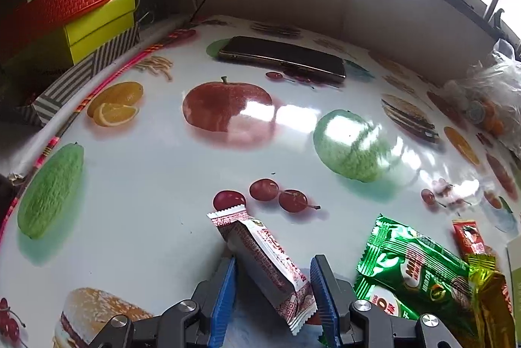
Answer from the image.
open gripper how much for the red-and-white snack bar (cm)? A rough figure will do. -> 2 cm.
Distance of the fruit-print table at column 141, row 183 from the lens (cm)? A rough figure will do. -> 14 cm.
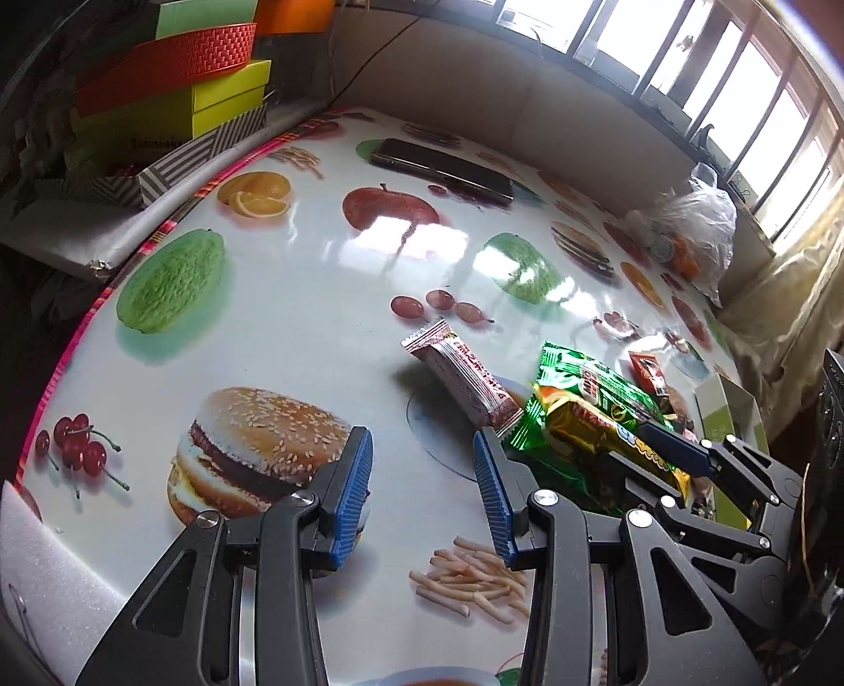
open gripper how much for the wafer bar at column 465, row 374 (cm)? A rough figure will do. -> 2 cm.
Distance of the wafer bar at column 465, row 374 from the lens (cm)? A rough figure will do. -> 16 cm.
